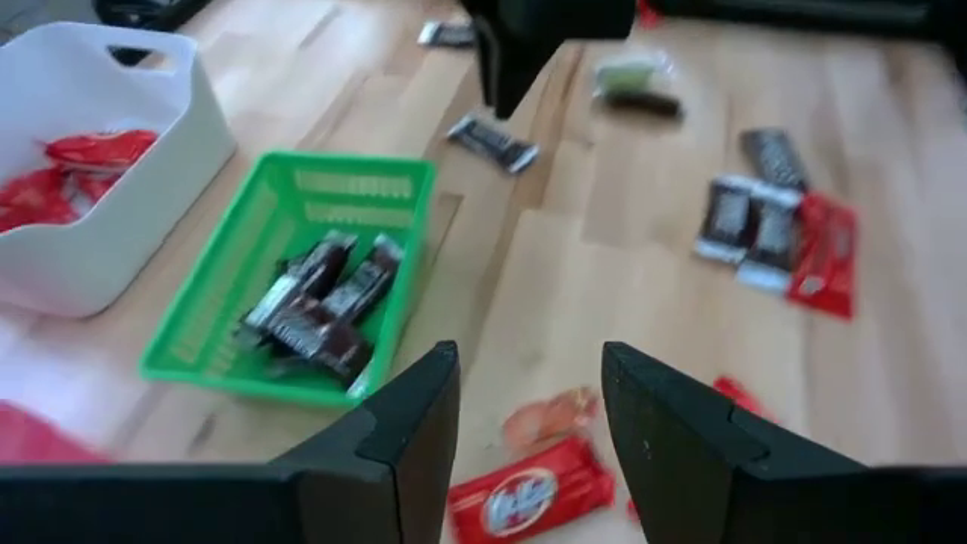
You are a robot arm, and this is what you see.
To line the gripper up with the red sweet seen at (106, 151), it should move 28.6 cm left and 2.1 cm up.
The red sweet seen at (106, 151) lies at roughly 34.8 cm from the camera.
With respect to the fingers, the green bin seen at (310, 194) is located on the left.
